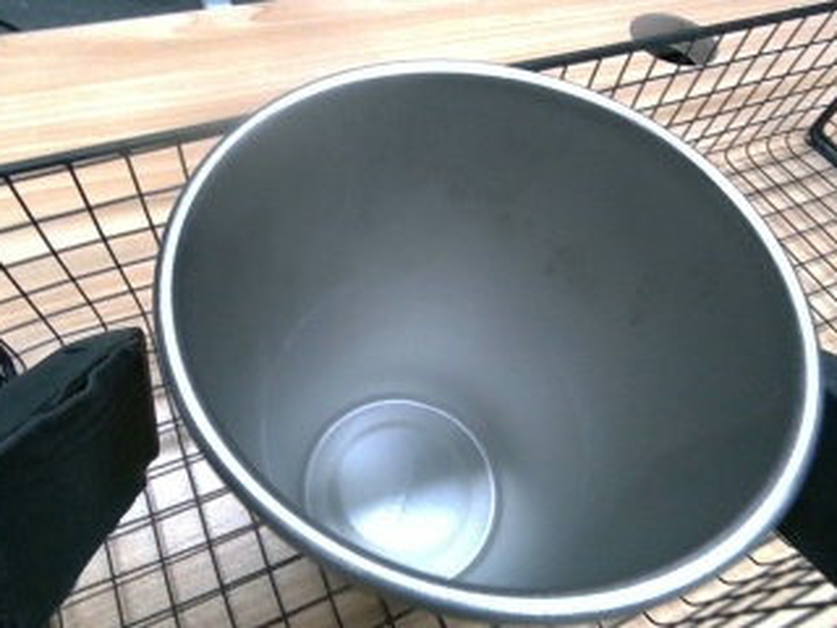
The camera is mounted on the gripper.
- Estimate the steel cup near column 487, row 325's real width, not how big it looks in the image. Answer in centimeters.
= 8.0
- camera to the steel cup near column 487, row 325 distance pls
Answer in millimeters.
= 136
